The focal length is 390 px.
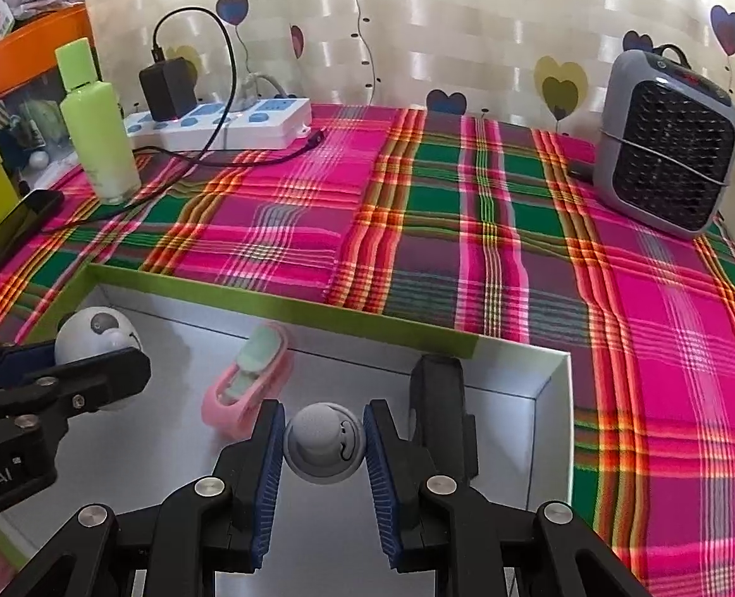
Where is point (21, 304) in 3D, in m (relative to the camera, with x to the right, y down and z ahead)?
(-0.251, 0.001, 0.202)

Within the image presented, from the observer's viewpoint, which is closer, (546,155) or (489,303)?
(489,303)

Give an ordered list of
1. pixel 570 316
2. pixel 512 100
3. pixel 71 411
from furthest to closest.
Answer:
pixel 512 100 > pixel 570 316 > pixel 71 411

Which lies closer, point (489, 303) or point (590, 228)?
point (489, 303)

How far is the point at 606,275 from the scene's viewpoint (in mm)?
210

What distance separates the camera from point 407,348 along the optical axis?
15.2 cm

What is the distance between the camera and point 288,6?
0.35 m

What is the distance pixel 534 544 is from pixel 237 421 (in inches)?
4.35

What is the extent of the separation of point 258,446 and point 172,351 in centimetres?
11.0

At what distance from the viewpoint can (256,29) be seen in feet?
1.28

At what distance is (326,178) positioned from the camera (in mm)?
281

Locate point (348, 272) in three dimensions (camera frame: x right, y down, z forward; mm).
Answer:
(-10, -14, 212)

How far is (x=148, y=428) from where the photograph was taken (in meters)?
0.15

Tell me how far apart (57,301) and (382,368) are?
0.553 ft

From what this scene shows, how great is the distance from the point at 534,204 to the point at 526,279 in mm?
86

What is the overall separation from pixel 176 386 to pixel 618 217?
1.047ft

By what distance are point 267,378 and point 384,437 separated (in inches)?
2.64

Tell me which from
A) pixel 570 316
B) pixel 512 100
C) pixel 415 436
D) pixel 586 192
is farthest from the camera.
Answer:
pixel 512 100

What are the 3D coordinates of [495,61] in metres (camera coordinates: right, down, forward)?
(0.148, -0.259, 0.355)

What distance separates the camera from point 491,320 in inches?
7.39

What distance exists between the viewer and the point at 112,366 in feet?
0.38

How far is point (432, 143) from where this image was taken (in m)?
0.33

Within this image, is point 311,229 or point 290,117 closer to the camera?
point 311,229
